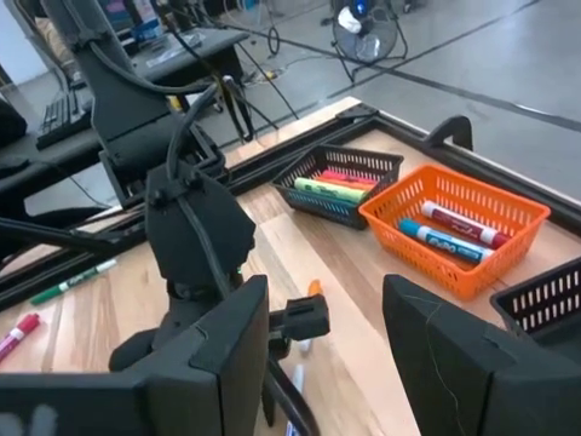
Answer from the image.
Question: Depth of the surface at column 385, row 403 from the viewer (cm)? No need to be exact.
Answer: about 32 centimeters

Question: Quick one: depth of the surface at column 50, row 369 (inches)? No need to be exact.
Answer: about 18 inches

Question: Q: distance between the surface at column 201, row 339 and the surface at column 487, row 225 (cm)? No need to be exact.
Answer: about 42 centimeters

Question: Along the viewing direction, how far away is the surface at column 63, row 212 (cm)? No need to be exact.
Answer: about 92 centimeters

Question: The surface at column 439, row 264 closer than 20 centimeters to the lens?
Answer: nope

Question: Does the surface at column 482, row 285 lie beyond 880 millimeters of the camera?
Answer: nope

